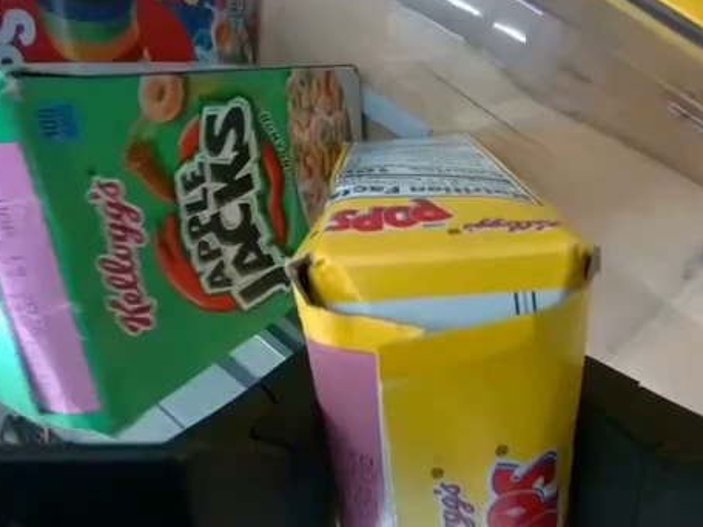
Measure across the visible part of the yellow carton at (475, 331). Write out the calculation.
Physical size ~ 3.6 cm
Edges: (304, 331), (586, 331)
Size in the image = 586 - 304 = 282 px
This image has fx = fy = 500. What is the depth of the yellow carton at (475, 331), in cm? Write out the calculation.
Depth = focal length * physical size / size in the image = 500 * 3.6 / 282 = 6.4 cm
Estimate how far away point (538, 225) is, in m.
0.064
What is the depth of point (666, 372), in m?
0.174
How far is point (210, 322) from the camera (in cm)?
11.6
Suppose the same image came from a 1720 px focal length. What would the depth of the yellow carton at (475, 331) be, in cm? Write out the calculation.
Depth = focal length * physical size / size in the image = 1720 * 3.6 / 282 = 22.0 cm
